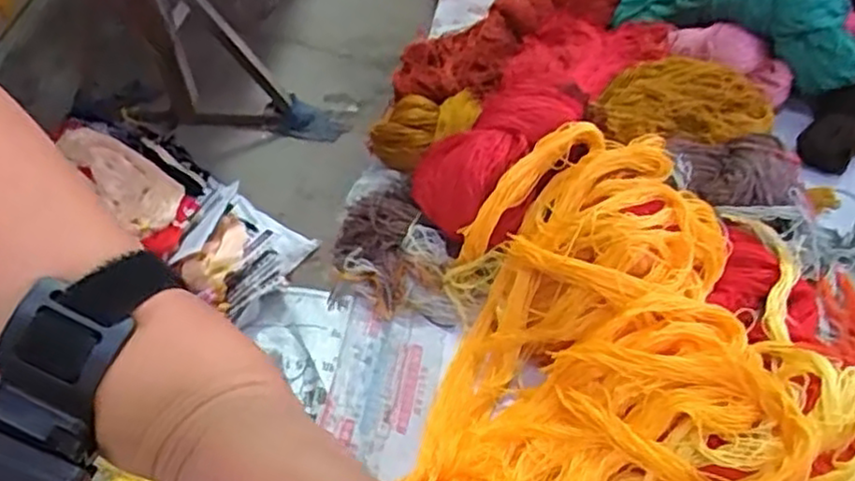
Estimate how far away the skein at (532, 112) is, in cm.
61.3
